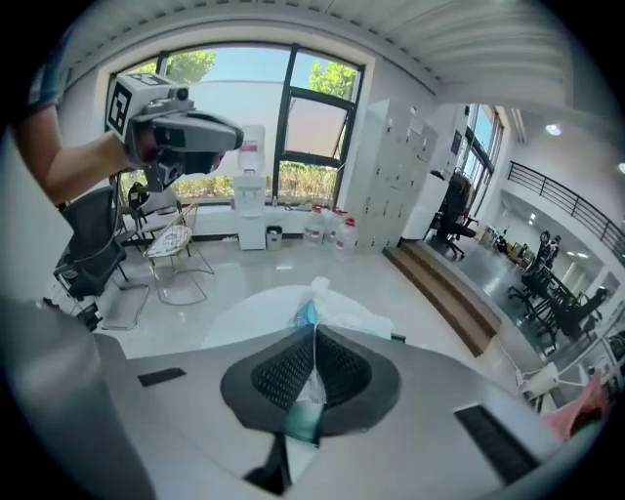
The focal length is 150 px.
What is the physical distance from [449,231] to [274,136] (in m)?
4.119

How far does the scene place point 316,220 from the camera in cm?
248.4

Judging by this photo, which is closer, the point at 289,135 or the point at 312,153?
the point at 289,135

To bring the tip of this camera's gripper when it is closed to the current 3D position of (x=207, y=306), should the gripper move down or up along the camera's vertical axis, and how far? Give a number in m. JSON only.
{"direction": "down", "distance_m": 0.573}

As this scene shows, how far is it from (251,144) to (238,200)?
2.531 ft

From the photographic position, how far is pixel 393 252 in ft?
8.889

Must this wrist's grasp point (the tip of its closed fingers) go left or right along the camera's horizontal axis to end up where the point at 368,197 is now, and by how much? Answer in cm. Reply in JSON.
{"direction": "right", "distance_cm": 85.1}

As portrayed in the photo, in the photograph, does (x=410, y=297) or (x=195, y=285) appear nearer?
(x=195, y=285)

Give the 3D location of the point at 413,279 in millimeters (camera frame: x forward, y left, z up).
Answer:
(2222, -1701, -507)

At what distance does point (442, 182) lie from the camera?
2153mm

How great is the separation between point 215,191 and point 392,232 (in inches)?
136.70

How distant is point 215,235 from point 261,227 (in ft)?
3.291

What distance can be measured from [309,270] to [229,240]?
155.4 centimetres

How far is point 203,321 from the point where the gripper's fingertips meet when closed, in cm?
173.1

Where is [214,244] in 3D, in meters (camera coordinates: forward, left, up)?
(2.330, 1.748, 0.096)

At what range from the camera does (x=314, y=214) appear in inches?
96.87

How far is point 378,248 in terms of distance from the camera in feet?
9.231

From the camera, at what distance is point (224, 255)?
84.55 inches

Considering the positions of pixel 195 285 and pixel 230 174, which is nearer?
pixel 195 285

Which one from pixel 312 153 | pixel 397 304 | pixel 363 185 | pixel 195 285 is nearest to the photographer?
pixel 195 285

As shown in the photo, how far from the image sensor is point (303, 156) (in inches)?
96.76

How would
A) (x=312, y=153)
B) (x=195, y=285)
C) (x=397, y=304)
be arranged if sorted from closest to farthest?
(x=195, y=285)
(x=397, y=304)
(x=312, y=153)

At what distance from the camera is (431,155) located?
1.881 m

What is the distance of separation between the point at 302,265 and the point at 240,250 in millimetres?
1064

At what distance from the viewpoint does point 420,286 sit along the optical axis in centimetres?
209.9

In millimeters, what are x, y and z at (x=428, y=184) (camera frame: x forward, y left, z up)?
(2159, -2072, 1195)

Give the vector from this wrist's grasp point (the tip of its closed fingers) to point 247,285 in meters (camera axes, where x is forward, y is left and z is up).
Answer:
(1.641, 0.823, -0.395)
